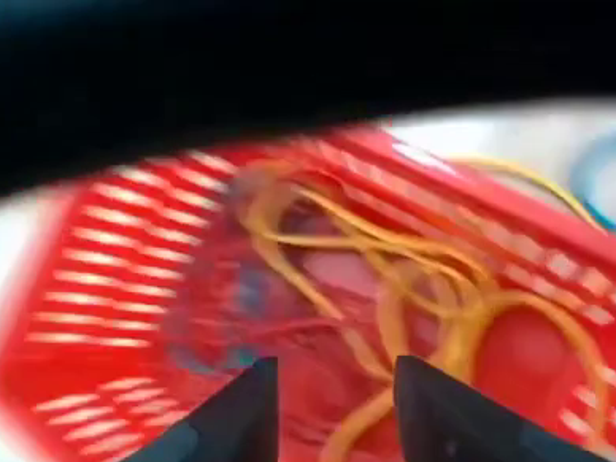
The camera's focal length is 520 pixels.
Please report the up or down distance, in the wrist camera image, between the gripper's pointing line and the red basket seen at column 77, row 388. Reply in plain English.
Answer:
Should be 1.2 inches down.
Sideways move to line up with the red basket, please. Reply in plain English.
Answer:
3.1 inches left, approximately.
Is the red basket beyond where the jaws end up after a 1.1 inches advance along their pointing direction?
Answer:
yep
